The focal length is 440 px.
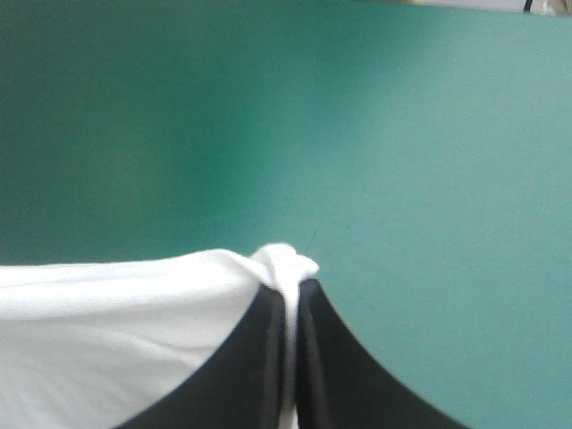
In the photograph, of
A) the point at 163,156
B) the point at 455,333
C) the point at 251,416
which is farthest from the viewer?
the point at 163,156

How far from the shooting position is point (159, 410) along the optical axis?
63mm

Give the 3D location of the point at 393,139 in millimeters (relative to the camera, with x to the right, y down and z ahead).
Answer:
(131, -65, 532)

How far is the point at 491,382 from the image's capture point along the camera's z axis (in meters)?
0.38

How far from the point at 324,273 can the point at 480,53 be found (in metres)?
0.37

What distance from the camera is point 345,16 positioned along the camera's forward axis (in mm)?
642

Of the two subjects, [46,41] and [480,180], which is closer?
[480,180]

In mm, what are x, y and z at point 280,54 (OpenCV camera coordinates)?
(-6, -192, 613)

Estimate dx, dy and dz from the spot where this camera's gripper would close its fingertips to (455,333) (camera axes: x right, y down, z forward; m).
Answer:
(0.155, 0.096, 0.285)

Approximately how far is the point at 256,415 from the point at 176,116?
0.55 meters

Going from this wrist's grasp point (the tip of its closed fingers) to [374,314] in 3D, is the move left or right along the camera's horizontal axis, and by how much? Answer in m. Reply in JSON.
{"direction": "right", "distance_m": 0.085}

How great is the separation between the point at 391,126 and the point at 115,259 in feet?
1.16

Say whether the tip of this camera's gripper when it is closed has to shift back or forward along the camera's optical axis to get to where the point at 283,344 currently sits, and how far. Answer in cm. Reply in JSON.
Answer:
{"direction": "back", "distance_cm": 2.7}

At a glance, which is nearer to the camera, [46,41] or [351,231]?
[351,231]

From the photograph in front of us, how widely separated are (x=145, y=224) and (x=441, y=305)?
0.32 metres

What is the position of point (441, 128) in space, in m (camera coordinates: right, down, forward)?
(0.189, -0.079, 0.535)

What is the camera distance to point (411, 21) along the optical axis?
62.8 centimetres

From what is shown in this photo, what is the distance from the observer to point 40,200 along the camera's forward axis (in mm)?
519

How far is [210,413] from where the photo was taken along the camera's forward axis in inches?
2.43

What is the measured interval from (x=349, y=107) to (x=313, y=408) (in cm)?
52.1

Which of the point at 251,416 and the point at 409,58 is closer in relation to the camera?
the point at 251,416

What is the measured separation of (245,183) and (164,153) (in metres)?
0.11

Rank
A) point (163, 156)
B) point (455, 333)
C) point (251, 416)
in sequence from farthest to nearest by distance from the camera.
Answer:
point (163, 156) → point (455, 333) → point (251, 416)

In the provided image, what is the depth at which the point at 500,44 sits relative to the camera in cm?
59.4

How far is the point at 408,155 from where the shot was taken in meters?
0.52

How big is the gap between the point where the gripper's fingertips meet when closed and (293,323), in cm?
2.1

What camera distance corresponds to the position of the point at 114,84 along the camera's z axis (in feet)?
1.99
